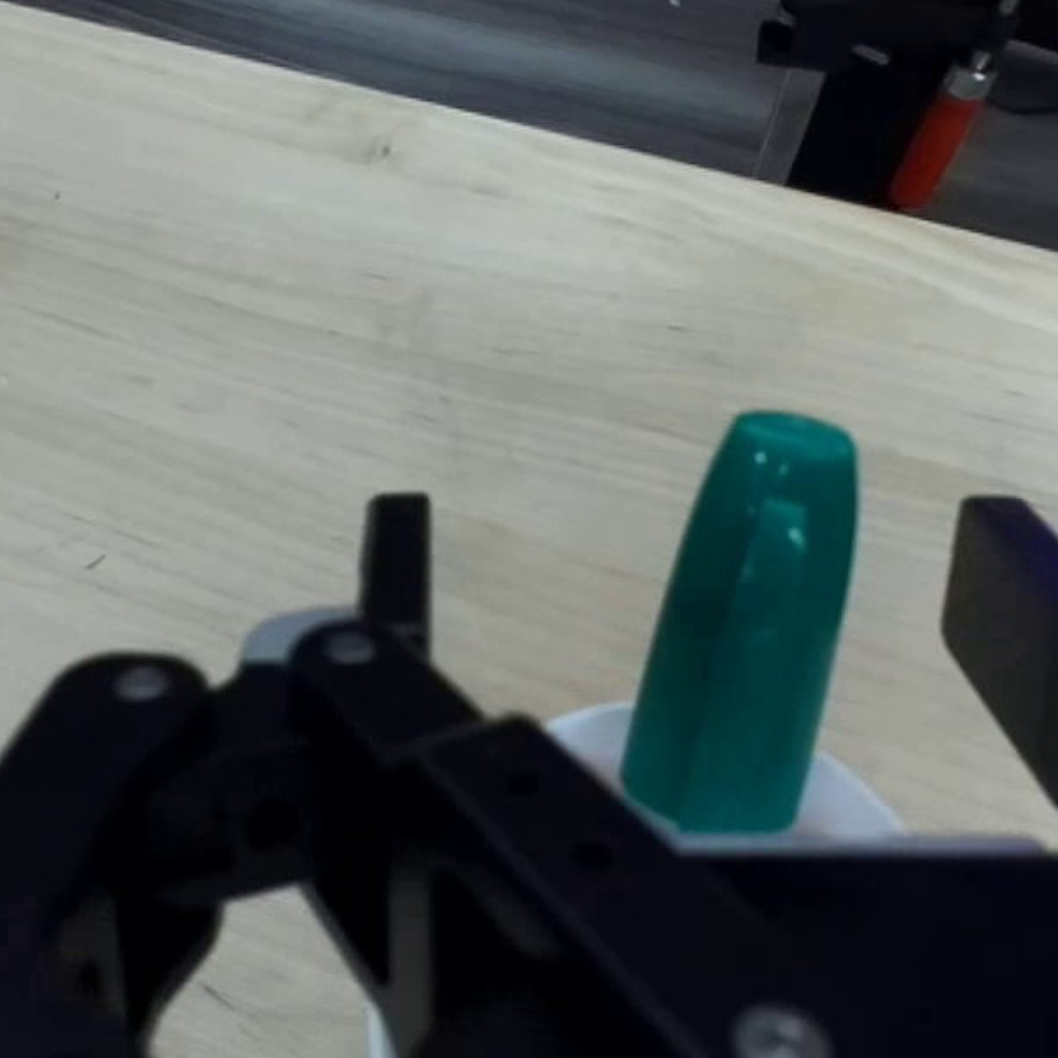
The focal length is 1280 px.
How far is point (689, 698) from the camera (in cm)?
14.6
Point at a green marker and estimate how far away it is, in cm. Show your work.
Position in the image: (745, 639)
Endpoints: (662, 606), (836, 644)
Span in the image = sqrt((836 - 662)**2 + (644 - 606)**2) = 178 px
Actual span ~ 2.0 cm
Distance = focal length * actual span / span in the image = 1280 * 2.0 / 178 = 14.4 cm
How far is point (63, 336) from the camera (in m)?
0.299
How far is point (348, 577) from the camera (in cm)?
26.9
